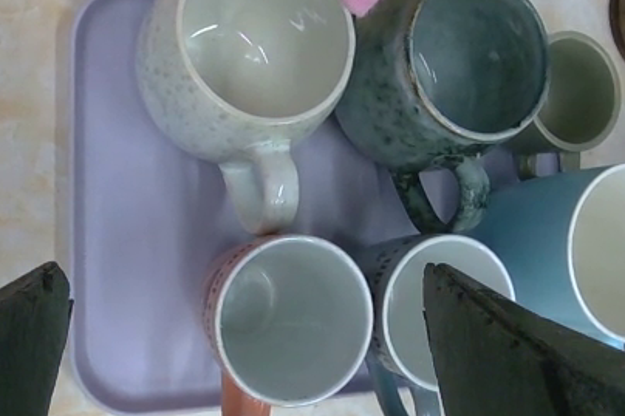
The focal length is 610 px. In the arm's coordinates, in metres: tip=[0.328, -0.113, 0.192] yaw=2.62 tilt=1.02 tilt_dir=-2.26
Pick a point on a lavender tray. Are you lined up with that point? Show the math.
Lavender tray: pixel (127, 232)
Where the gripper would land if lowered vertically: (160, 277)
Error right in the image: about -0.018 m
Error up in the image: about 0.023 m
Image right, in the arm's axes = (cos(yaw), sin(yaw)) = (cos(2.62), sin(2.62)) = (-0.867, 0.498)
Image up, in the arm's axes = (-sin(yaw), cos(yaw)) = (-0.498, -0.867)
Move = error right * image right + error up * image up = -0.018 * (-0.867, 0.498) + 0.023 * (-0.498, -0.867) = (0.004, -0.029) m
Target = tip + move = (0.328, -0.113) + (0.004, -0.029) = (0.332, -0.142) m
Length of the move = sqrt(0.004^2 + (-0.029)^2) = 0.029 m
Lined up (within 0.02 m)? 0.029 >= 0.02, so no
